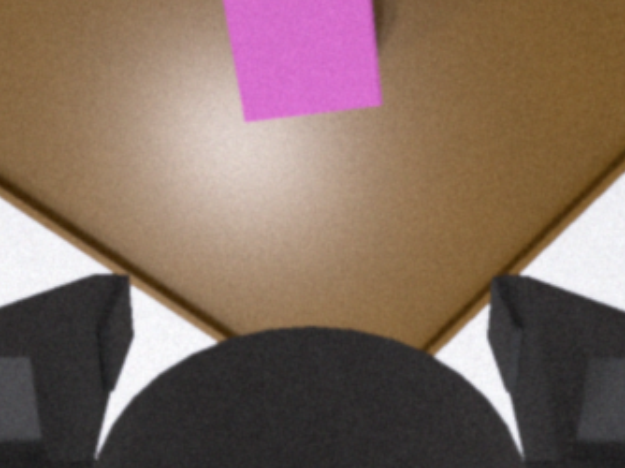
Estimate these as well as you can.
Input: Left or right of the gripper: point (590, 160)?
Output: right
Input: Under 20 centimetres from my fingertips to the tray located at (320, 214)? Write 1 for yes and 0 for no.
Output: 0
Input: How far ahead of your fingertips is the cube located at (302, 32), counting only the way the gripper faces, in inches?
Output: 6.8 inches
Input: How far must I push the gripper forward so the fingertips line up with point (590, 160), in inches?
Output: 9.1 inches
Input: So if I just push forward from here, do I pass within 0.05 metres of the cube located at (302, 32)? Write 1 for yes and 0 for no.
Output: 1
